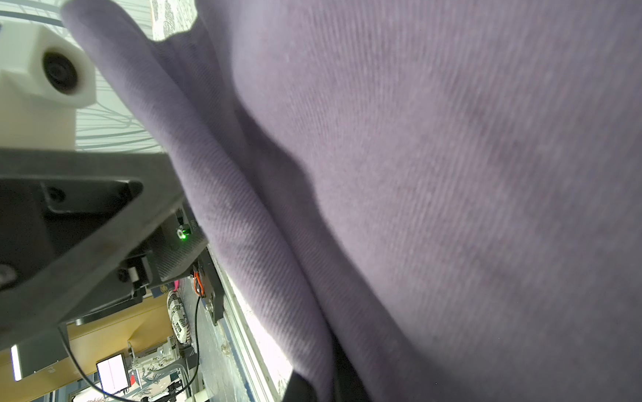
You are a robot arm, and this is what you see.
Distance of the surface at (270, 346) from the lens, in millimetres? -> 183 millimetres
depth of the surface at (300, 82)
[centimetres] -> 6.0 centimetres
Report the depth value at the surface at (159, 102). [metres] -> 0.080 metres
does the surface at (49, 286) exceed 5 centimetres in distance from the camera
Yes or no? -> yes
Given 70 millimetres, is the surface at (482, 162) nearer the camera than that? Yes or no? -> yes
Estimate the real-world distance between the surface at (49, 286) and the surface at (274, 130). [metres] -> 0.091 metres
